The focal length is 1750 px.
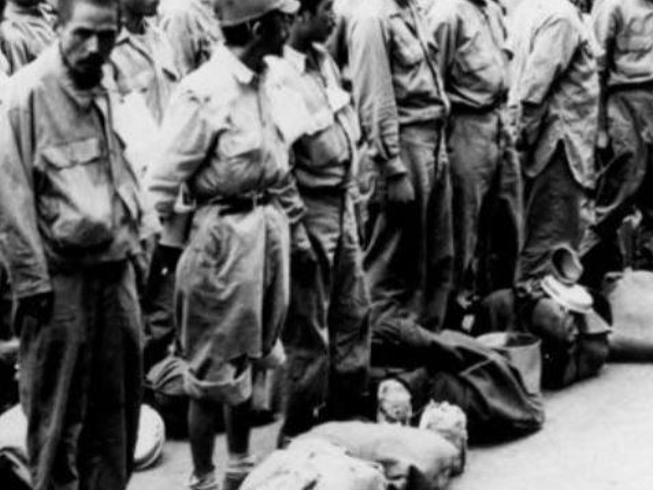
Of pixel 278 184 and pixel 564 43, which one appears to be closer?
pixel 278 184

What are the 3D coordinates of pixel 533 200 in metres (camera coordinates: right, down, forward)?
(1.18, -0.26, 10.01)

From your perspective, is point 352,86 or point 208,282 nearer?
point 208,282

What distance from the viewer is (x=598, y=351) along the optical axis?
964cm

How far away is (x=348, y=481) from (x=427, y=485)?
575 mm

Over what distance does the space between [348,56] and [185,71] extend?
1008mm

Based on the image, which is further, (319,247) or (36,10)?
(36,10)

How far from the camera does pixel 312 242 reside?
7.91 meters

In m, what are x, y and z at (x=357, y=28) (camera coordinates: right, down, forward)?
(0.16, -1.09, 8.77)

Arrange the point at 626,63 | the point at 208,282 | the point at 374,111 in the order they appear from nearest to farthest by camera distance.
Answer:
the point at 208,282 < the point at 374,111 < the point at 626,63

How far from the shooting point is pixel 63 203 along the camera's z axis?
6.51 metres

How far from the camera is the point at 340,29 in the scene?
9.23 metres

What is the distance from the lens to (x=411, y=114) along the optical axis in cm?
894

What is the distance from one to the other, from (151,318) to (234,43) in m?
1.89

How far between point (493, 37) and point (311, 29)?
1.74 meters

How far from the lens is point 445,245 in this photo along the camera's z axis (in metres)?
9.23

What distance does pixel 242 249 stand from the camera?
7266mm

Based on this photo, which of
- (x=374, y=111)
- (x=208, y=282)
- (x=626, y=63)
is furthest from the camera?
(x=626, y=63)

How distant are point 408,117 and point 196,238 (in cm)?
199

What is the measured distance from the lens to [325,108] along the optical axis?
787 cm

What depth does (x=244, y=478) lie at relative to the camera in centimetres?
750

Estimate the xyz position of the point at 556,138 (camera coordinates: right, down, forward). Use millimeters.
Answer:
(1301, -600, 9868)

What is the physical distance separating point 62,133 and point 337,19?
9.89 feet
